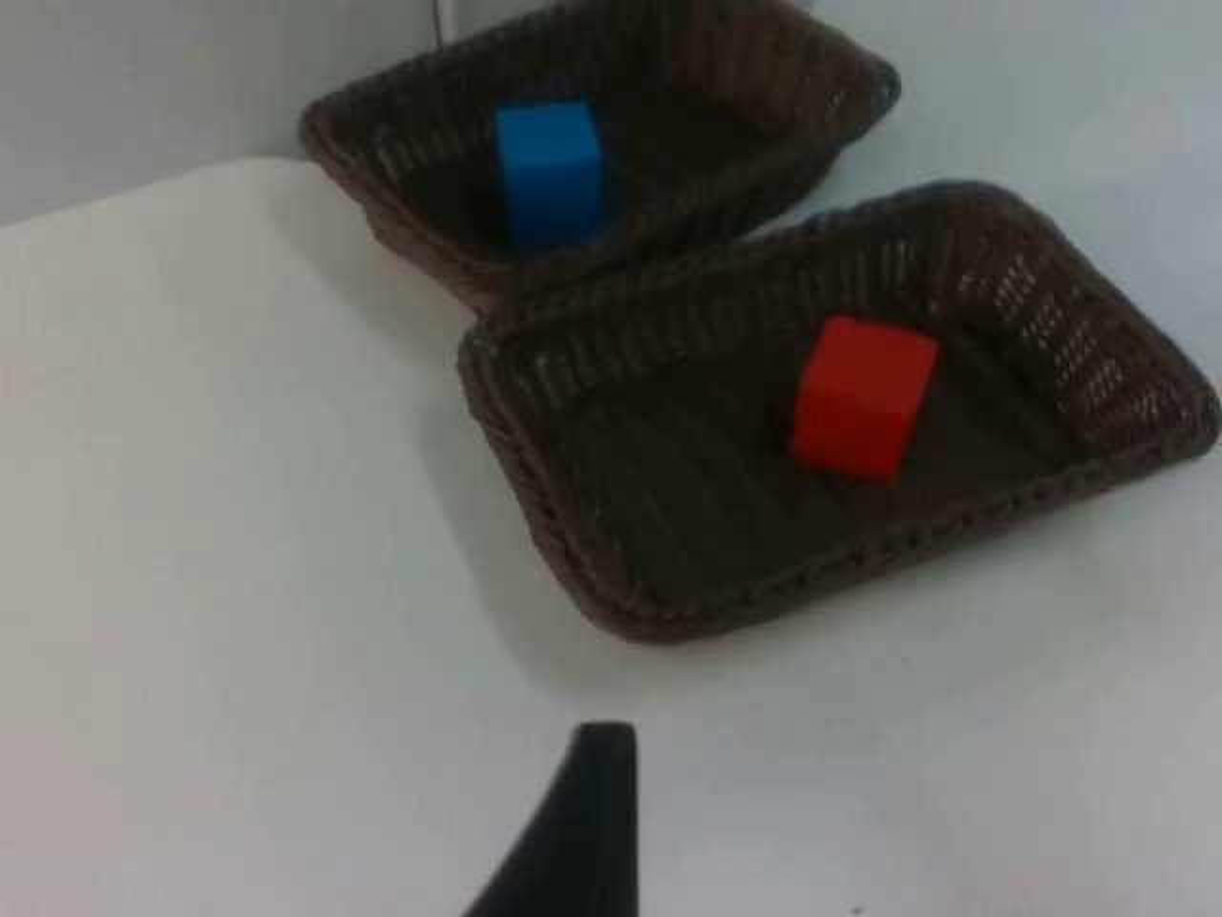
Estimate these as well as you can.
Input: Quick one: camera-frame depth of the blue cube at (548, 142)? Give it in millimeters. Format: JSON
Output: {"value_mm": 600}
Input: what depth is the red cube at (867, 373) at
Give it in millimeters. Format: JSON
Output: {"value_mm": 505}
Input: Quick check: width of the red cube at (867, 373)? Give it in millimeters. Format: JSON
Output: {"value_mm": 49}
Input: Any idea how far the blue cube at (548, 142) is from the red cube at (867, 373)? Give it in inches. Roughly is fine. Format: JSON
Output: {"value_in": 8}
